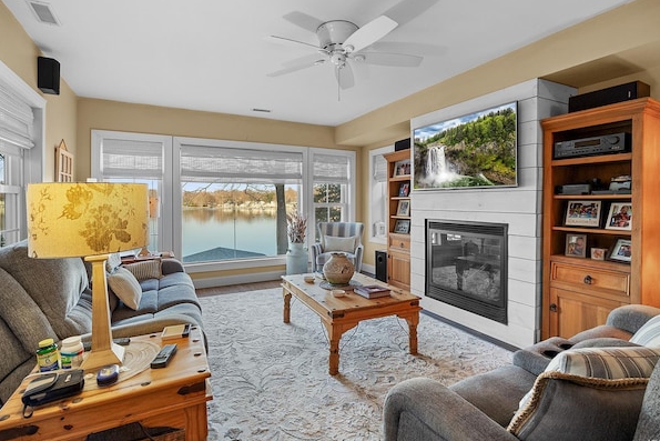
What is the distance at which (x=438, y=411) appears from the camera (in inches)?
43.2

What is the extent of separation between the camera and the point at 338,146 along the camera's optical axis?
613 centimetres

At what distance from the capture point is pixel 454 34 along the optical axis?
270 cm

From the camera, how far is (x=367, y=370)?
8.50 ft

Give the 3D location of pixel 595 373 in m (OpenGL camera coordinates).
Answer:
(0.65, -0.37, -0.84)

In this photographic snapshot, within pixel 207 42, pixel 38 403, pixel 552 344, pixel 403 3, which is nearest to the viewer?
pixel 38 403

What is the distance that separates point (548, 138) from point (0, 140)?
4.31m

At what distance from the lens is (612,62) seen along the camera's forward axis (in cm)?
256

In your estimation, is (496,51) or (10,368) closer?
(10,368)

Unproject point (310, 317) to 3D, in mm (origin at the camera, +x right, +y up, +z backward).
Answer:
(-222, -1066, -3755)

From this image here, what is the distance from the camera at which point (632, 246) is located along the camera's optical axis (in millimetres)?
2422

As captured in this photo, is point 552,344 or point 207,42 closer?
point 552,344

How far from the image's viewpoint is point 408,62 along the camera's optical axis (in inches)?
104

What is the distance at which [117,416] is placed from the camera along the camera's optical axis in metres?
1.25

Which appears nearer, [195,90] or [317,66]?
[317,66]

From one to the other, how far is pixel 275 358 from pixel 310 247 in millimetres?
3154

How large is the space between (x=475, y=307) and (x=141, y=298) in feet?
10.2

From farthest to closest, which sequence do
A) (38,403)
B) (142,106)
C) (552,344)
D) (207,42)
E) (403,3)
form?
(142,106), (207,42), (403,3), (552,344), (38,403)

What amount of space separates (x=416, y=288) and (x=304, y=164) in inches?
112

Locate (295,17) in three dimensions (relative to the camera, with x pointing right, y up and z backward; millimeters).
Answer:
(-245, 1439, -2377)

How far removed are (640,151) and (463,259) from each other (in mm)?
1729

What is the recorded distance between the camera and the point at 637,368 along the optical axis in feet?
2.89

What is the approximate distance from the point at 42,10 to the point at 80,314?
2146 millimetres
